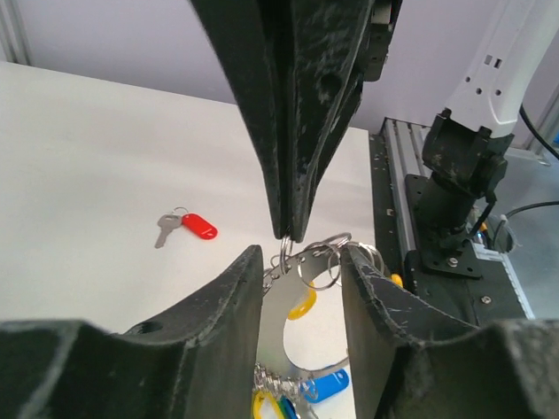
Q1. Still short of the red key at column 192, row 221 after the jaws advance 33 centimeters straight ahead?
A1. No

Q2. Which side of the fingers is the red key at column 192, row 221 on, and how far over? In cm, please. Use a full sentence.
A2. With respect to the gripper tips, the lateral displacement of the red key at column 192, row 221 is 12.6 centimeters to the left.

